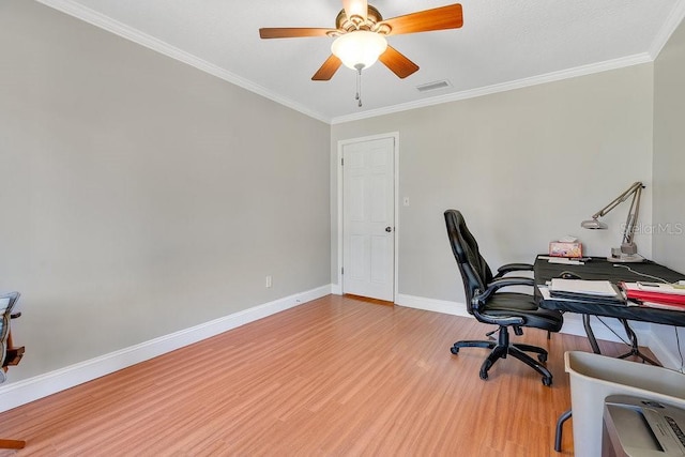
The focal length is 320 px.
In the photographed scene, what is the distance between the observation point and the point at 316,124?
13.8 ft

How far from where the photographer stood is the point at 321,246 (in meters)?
4.35

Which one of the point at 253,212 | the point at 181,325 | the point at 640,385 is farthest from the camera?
the point at 253,212

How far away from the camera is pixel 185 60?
8.81ft

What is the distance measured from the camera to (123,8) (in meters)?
2.08

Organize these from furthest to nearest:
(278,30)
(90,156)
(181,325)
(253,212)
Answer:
1. (253,212)
2. (181,325)
3. (90,156)
4. (278,30)

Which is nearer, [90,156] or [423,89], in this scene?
[90,156]

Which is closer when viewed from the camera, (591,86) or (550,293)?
(550,293)

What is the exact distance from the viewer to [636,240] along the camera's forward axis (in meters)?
2.71

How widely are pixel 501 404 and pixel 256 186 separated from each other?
9.18ft

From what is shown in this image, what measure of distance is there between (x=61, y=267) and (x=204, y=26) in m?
1.88

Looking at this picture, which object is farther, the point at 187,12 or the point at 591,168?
the point at 591,168

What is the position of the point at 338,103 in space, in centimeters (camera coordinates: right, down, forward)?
(-4, -149, 380)

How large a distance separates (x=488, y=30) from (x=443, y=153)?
57.2 inches

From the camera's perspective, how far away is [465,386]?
2.10m

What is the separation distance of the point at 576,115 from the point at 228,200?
335cm

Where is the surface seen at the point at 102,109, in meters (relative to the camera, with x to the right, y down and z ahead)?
(-1.67, -0.82, 2.21)

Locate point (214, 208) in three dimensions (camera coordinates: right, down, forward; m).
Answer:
(-1.19, -0.19, 2.96)

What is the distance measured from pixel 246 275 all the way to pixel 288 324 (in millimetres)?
663

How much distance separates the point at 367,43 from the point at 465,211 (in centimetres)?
229

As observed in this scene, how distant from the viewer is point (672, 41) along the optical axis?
228cm

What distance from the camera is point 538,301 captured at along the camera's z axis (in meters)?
1.55

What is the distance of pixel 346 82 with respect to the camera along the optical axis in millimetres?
3184
